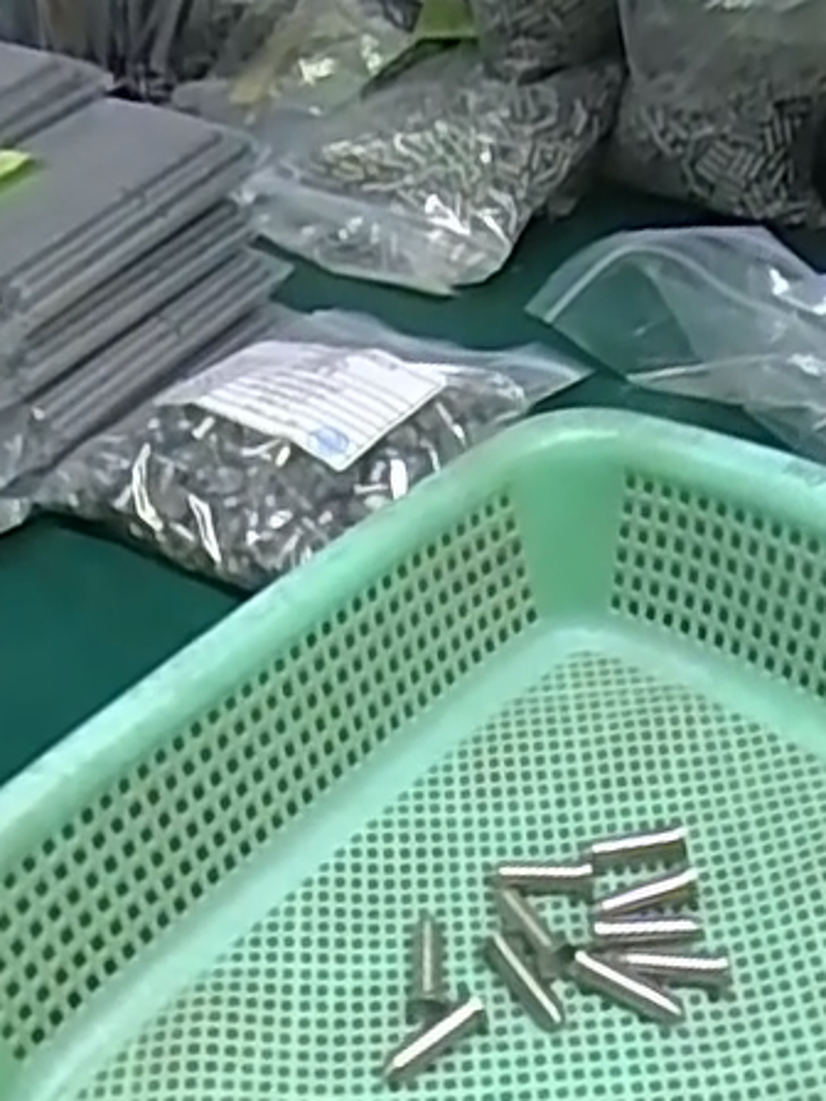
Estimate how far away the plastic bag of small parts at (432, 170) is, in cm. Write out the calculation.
Edge pixels: (269, 242), (620, 67)
Real span: about 20.1 cm
Span in pixels = sqrt((620 - 269)^2 + (242 - 67)^2) = 392 px
Focal length: about 1410 px
Distance from the camera = focal length * real span / span in pixels = 1410 * 20.1 / 392 = 72.3 cm
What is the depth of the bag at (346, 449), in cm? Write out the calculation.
Edge pixels: (39, 505), (587, 369)
Real span: about 23.2 cm
Span in pixels = sqrt((587 - 39)^2 + (505 - 369)^2) = 565 px
Distance from the camera = focal length * real span / span in pixels = 1410 * 23.2 / 565 = 57.9 cm
